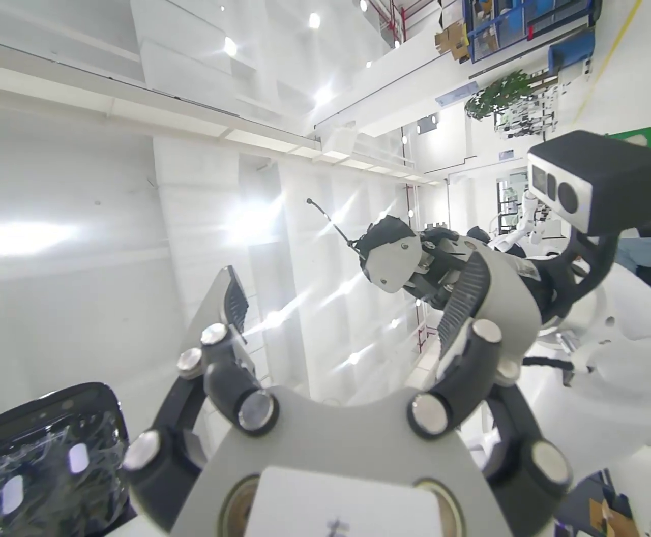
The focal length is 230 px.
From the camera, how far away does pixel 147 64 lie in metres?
3.678

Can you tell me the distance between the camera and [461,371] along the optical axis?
0.211 feet

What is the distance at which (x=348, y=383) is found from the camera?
6.075 metres

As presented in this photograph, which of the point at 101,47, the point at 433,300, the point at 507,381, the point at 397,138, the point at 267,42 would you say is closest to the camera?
the point at 507,381

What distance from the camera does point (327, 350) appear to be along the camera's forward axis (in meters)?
5.804

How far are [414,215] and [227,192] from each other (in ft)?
19.556

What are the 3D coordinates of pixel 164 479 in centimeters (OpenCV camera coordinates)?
(-4.5, 5.7, 5.7)

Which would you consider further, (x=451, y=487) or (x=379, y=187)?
(x=379, y=187)

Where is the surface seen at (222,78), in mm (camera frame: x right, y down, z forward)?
(-2355, -3314, 4336)

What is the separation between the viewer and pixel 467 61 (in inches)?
150.72

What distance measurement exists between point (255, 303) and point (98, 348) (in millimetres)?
2598

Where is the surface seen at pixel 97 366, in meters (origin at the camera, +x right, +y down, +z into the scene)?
(-4.213, 1.958, 3.848)

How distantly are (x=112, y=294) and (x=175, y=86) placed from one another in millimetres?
3772

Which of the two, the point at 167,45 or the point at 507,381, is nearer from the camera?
the point at 507,381

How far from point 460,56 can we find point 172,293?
6.699 m

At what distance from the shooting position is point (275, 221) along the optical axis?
18.920 feet

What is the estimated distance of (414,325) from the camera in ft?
26.242

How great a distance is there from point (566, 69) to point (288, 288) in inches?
262.16

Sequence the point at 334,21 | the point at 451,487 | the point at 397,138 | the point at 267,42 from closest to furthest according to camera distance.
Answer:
the point at 451,487 < the point at 267,42 < the point at 334,21 < the point at 397,138

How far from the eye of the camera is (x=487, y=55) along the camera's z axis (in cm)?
363.8

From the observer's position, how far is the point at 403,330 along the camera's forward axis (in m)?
7.626

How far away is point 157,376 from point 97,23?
19.100 ft
